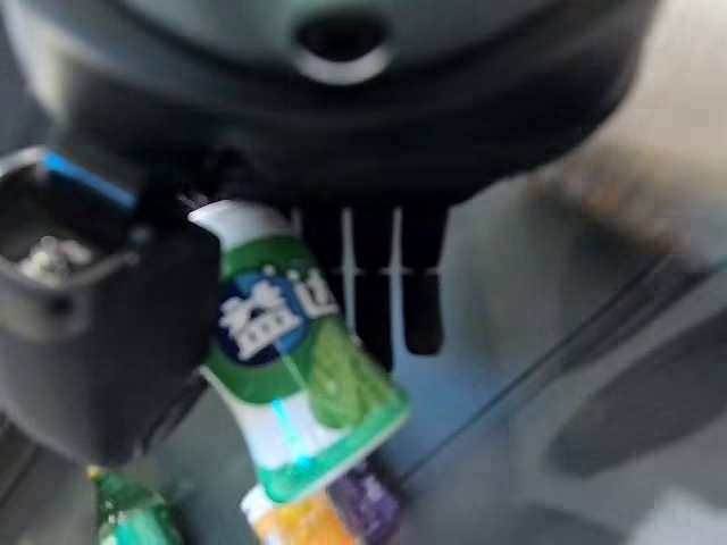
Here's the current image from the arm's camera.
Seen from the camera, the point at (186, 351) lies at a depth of 7 cm.
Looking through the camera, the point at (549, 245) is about 18 cm away.
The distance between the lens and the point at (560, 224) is 18 cm.
